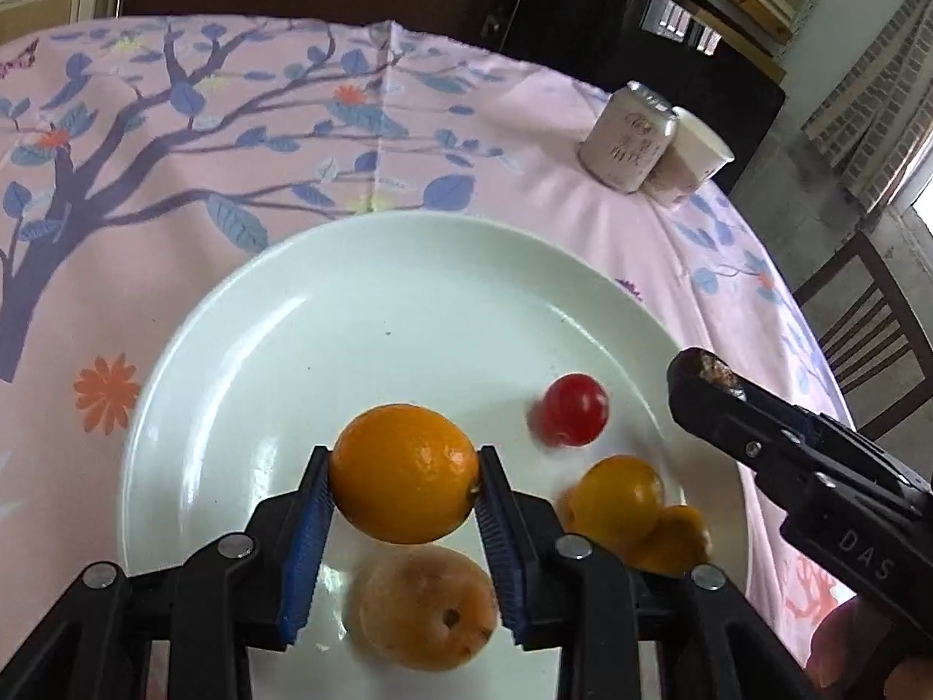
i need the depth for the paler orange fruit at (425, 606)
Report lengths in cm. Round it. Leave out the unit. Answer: 11
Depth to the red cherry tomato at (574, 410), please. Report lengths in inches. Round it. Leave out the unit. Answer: 7
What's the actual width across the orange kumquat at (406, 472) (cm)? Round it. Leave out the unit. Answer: 4
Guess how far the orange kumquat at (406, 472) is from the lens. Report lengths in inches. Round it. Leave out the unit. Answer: 4
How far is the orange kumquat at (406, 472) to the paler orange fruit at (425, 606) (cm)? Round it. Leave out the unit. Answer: 4
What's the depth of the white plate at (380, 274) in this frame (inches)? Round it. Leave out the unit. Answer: 8
